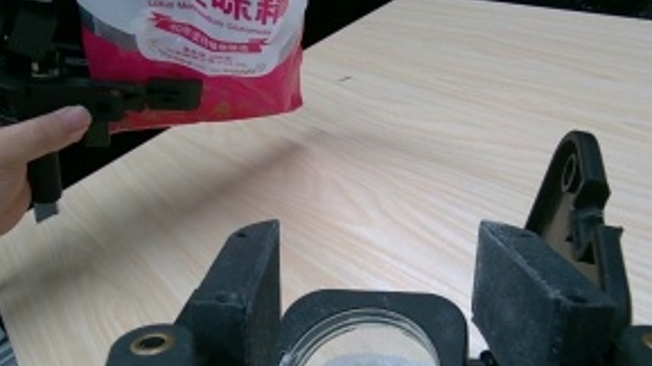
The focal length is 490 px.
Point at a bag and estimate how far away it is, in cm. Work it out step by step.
Position in the image: (188, 16)
Endpoints: (84, 45), (298, 45)
Span in pixels = 298 - 84 = 214 px
Actual span ≈ 13.9 cm
Distance from the camera = focal length × actual span / span in pixels = 490 × 13.9 / 214 = 31.8 cm
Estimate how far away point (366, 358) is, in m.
0.21
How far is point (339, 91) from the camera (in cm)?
49.9
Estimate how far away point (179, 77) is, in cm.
33.8
